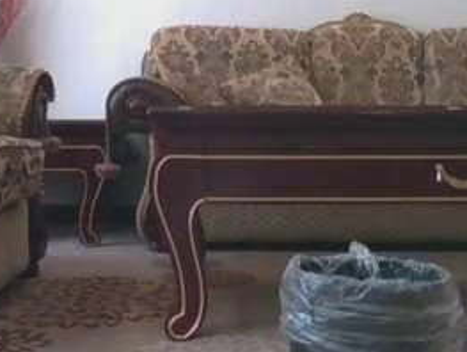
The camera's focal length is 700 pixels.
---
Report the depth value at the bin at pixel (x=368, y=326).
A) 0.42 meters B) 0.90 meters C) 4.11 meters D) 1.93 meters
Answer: B
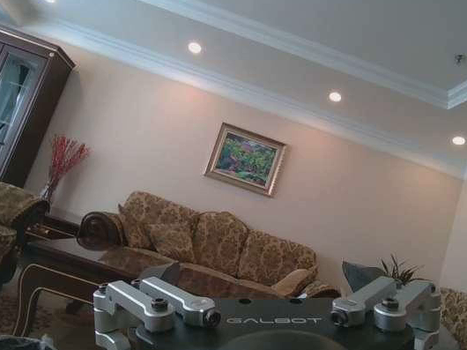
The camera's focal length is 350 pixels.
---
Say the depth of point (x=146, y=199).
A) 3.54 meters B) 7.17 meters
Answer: A
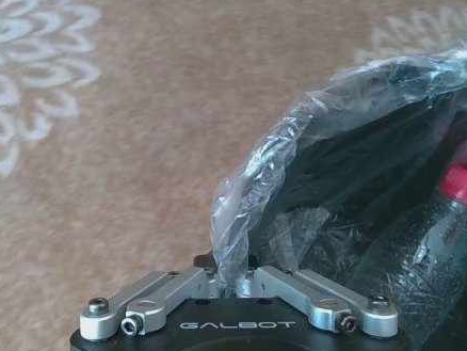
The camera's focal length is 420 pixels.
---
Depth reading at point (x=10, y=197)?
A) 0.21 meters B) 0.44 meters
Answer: B
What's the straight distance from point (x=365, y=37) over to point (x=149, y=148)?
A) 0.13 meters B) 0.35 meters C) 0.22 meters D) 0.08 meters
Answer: B
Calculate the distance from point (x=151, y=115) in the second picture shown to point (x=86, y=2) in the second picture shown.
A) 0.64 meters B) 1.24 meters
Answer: B
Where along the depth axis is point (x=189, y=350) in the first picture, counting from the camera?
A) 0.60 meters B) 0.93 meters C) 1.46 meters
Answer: C
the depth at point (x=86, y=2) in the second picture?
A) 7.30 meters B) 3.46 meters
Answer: B
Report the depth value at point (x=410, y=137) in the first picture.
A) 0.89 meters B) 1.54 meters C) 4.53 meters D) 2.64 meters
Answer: B
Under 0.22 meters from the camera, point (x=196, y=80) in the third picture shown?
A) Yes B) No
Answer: B
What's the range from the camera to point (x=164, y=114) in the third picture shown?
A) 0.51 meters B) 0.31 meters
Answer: A
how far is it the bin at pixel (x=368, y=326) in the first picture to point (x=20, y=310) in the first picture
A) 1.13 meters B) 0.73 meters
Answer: A
